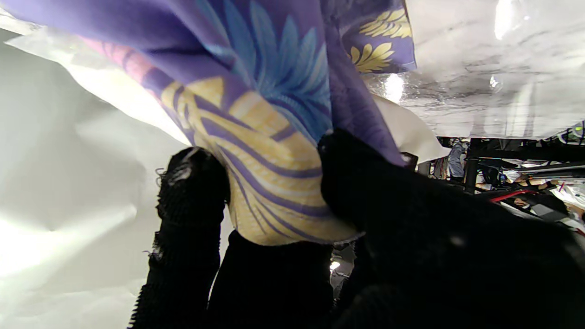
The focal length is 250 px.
[request] How far is the point at (15, 243) from where the picture was taken? Roughly is fine.
[reply] 452 millimeters, roughly.
[request] depth from camera for the point at (477, 31)
Roughly is fine.
[reply] 242 millimeters or so.
[request] Is the point at (442, 19) set back farther from the camera than the point at (57, 71)?
[reply] No
